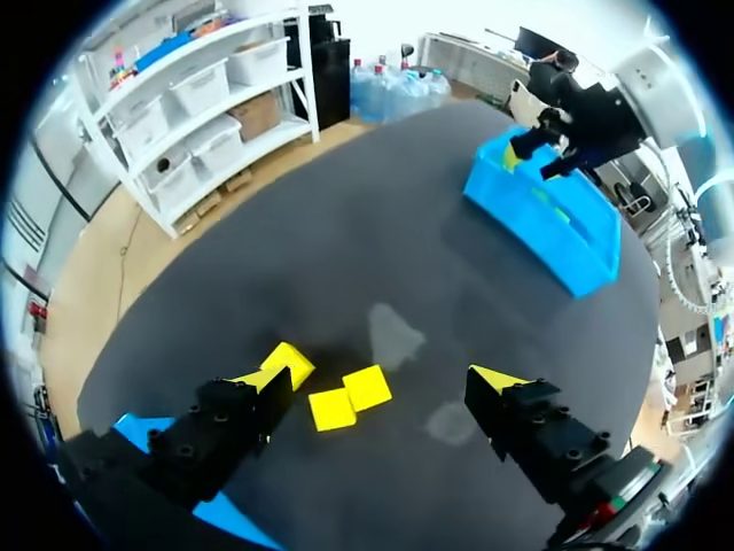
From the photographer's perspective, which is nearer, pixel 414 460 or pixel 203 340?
pixel 414 460

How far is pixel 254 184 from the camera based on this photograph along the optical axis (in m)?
1.220

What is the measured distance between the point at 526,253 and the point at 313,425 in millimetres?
313

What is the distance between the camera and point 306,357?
20.7 cm

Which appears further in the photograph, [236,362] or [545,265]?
[545,265]

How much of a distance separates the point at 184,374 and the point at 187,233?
1.316 metres

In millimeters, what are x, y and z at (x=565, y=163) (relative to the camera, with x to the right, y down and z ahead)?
(267, -166, 235)

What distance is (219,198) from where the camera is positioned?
1150mm

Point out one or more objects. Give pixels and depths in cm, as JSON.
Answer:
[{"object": "counter", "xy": [345, 254], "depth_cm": 25.3}]

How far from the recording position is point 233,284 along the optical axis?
230 millimetres

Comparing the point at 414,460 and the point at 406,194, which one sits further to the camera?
the point at 406,194

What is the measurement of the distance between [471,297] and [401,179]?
18.0cm

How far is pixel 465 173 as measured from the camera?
1.064ft

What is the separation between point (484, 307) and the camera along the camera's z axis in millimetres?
237

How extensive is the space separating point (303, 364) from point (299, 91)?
63.59 inches

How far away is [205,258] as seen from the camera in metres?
0.240

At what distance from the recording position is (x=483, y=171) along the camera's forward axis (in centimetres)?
24.6

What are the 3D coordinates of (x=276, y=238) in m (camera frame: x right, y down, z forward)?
(-0.116, -0.049, 0.256)
